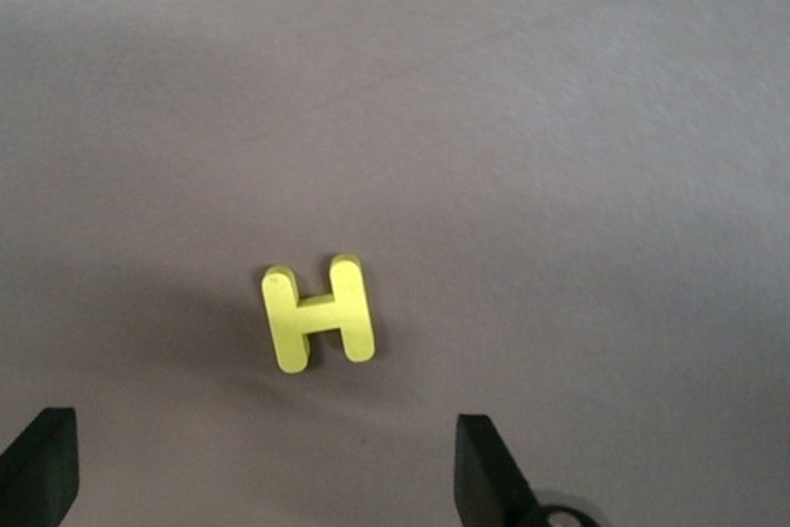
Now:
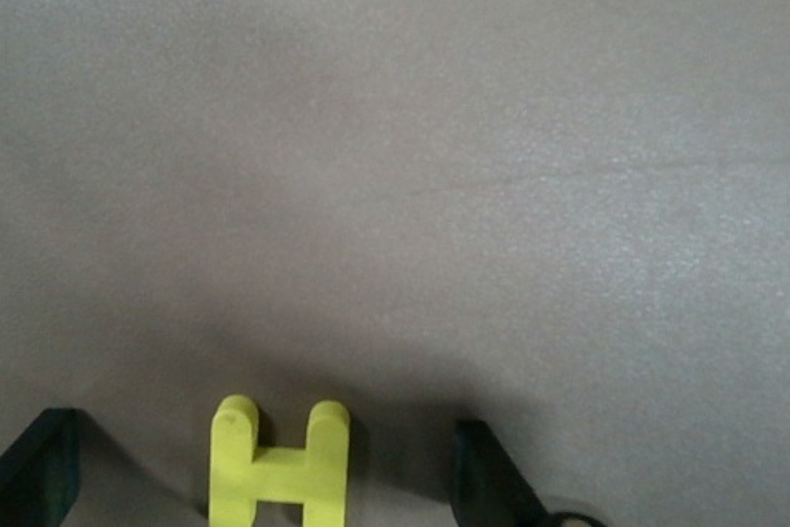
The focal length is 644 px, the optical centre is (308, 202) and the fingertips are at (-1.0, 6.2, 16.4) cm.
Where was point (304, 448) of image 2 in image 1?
[332, 288]
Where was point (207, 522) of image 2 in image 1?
[275, 355]
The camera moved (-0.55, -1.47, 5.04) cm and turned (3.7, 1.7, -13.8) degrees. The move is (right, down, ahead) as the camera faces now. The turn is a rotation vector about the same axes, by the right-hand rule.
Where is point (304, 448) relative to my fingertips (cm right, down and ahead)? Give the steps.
Match in image 1: (332, 288)
Lens distortion: small
Corrected for the turn = (332, 288) rotated by (-3.7, -1.7, 13.8) degrees = (287, 331)
Parallax in y = 331 - 448 = -117 px
Pixels from centre = 331 - 202 = 129 px
Depth = (focal length * move down - pixels from centre * move ahead) / parallax = (644 * (-1.47) - 129 * 5.04) / (-117) = (-946.68 - 650.16) / (-117) = -1596.84 / (-117) = 13.6 cm
Right of the camera = (x - centre x) * depth / focal length = (304 - 308) * 13.6 / 644 = -0.1 cm
Down from the camera = (y - centre y) * depth / focal length = (448 - 202) * 13.6 / 644 = 5.2 cm
From the fingertips = (right, down, depth) - fingertips = (-0.1, 5.2, 13.6) - (-1.0, 6.2, 16.4) = (0.9, -1.0, -2.8) cm
Between the fingers? maybe
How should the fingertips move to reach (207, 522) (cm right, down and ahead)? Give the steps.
Match in image 1: (275, 355)
Lens distortion: small
Corrected for the turn = (275, 355) rotated by (-3.7, -1.7, 13.8) degrees = (214, 385)
Parallax in y = 385 - 522 = -137 px
Pixels from centre = 385 - 202 = 183 px
Depth = (focal length * move down - pixels from centre * move ahead) / parallax = (644 * (-1.47) - 183 * 5.04) / (-137) = (-946.68 - 922.32) / (-137) = -1869 / (-137) = 13.6 cm
Right of the camera = (x - centre x) * depth / focal length = (207 - 308) * 13.6 / 644 = -2.1 cm
Down from the camera = (y - centre y) * depth / focal length = (522 - 202) * 13.6 / 644 = 6.8 cm
From the fingertips = (right, down, depth) - fingertips = (-2.1, 6.8, 13.6) - (-1.0, 6.2, 16.4) = (-1.1, 0.6, -2.8) cm
Between the fingers? maybe
